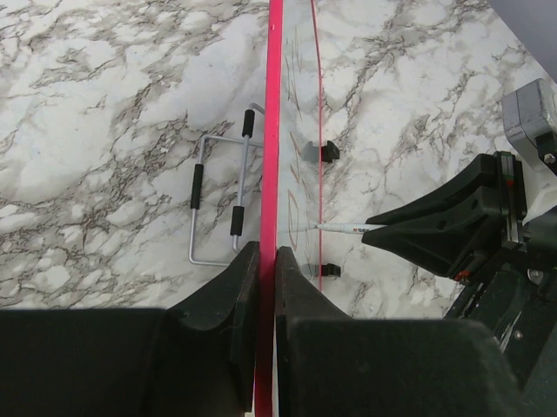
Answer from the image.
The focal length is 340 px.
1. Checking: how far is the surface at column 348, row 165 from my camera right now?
46.1 centimeters
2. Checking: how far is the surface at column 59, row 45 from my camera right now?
38.2 centimeters
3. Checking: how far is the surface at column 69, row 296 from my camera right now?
33.3 centimeters
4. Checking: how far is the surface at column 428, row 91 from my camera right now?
53.5 centimeters
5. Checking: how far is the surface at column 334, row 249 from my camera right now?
42.9 centimeters
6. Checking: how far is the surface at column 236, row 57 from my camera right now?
44.6 centimeters
